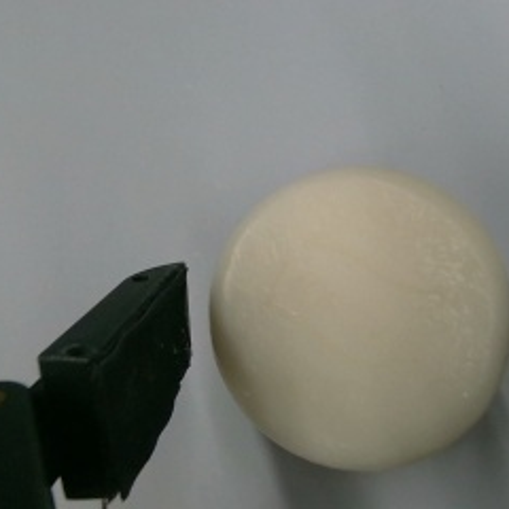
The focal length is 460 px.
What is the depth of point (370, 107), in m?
0.143
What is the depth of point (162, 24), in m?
0.155
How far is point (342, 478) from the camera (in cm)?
11.9
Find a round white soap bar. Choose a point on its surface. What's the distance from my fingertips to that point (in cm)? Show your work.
Where the fingertips would meet: pixel (353, 281), depth ≈ 11.2 cm
Round white soap bar: pixel (363, 302), depth ≈ 9.2 cm
Ahead = object depth − fingertip depth = 9.2 − 11.2 = -2.0 cm
Right of the fingertips ≈ 0.0 cm
Down from the fingertips ≈ 0.3 cm
Straight-line distance = √(ahead² + right² + down²) = √((-2.0)² + 0.0² + 0.3²) = 2.0 cm
